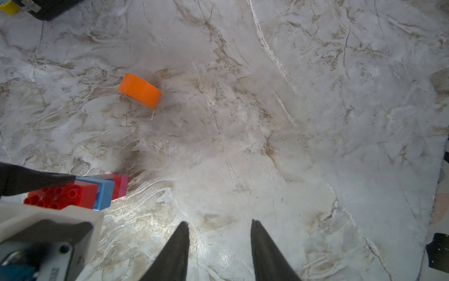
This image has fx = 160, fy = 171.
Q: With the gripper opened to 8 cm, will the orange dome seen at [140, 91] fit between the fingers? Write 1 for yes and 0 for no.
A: 1
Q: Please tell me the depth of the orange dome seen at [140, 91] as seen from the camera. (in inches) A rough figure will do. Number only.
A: 10
